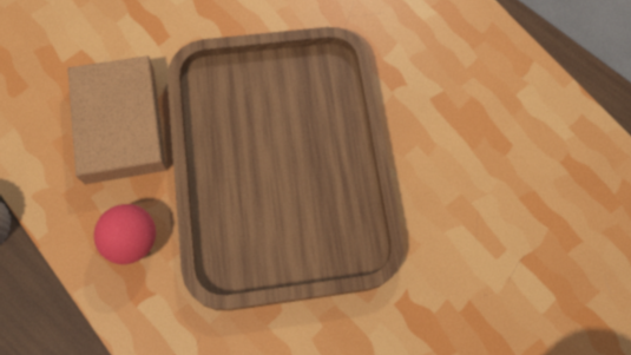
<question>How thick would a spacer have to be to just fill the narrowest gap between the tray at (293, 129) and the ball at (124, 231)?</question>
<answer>around 1.2 cm</answer>
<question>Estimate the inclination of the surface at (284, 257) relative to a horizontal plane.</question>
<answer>around 0°</answer>
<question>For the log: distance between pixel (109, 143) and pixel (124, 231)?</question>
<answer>around 5.7 cm</answer>
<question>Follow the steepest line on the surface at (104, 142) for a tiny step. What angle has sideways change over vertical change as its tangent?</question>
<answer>around 90°</answer>
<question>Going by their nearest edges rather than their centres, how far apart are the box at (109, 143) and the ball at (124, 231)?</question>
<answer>around 2.1 cm</answer>
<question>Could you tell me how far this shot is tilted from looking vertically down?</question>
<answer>around 16°</answer>
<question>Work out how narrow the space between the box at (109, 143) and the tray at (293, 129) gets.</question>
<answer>around 0.6 cm</answer>
